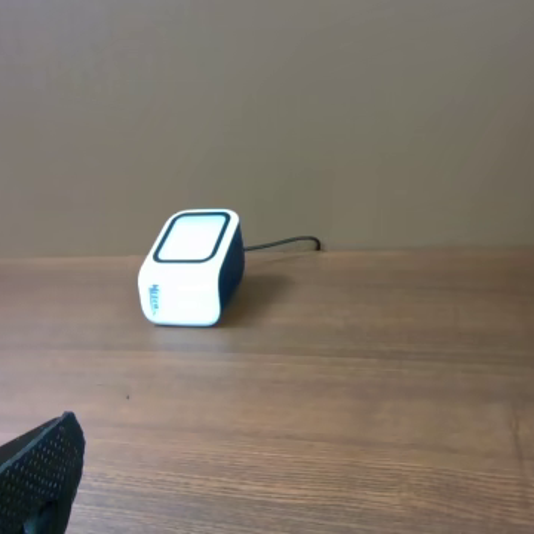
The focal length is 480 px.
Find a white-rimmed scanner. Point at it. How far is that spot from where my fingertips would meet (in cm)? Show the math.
Where the fingertips would meet: at (313, 442), depth ≈ 9.5 cm
White-rimmed scanner: at (192, 269), depth ≈ 48.1 cm
Forward = object depth - fingertip depth = 48.1 - 9.5 = 38.6 cm
Right of the fingertips ≈ -12.2 cm
Down from the fingertips ≈ -3.1 cm
Distance = √(forward² + right² + down²) = √(38.6² + (-12.2)² + (-3.1)²) = 40.6 cm
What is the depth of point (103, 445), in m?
0.36
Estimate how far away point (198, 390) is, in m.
0.40
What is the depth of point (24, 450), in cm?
7.6
